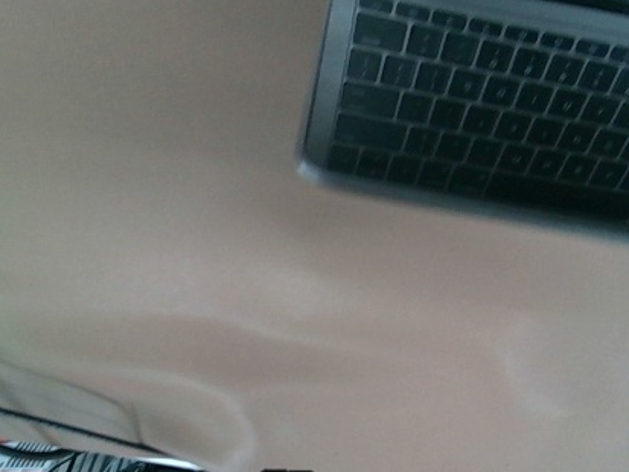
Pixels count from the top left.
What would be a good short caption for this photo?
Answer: A grey laptop with black keys on a pale tabletop.
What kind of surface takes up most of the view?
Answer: It is a smooth, plain surface in a pale beige or pinkish colour, with soft reflections.
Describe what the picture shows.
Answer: Part of a grey laptop with a black keyboard sits at the upper right of a mostly bare beige surface, with a thin dark line and some striped clutter at the lower left corner.
Depth-wise, how much farther is pixel 19,146 than the laptop at 562,93, in centimeters?
Answer: 5.4
